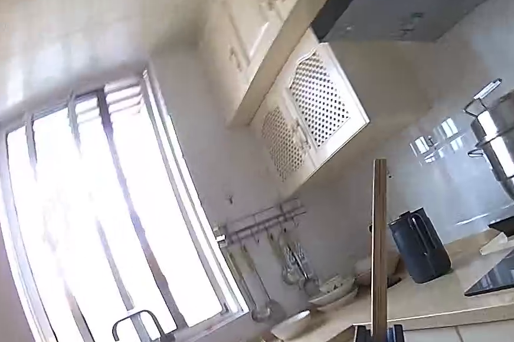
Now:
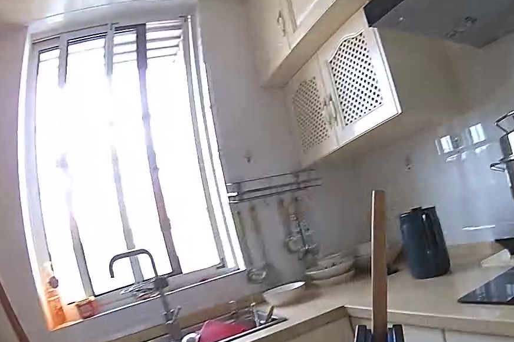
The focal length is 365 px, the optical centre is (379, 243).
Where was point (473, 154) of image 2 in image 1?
[449, 148]
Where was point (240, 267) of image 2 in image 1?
[243, 310]
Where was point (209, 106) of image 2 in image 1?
[182, 156]
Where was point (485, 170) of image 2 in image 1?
[465, 161]
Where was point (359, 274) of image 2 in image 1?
[362, 291]
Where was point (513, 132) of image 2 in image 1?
[482, 114]
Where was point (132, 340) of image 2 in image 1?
out of view
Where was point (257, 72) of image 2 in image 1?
[220, 114]
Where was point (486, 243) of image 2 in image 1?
[481, 233]
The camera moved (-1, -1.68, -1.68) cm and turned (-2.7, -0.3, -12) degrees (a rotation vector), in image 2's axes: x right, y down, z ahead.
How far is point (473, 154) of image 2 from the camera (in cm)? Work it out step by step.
In image 1: (449, 148)
Lens distortion: small
Corrected for the turn = (449, 148) rotated by (2.7, 0.3, 12) degrees = (472, 147)
Parallax in y = 147 - 154 = -7 px, too small to triangulate
Depth by eye ≈ 132.3 cm
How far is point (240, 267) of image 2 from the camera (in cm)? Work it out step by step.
In image 1: (243, 310)
Lens distortion: too large to triangulate
Depth by eye ≈ 152.6 cm
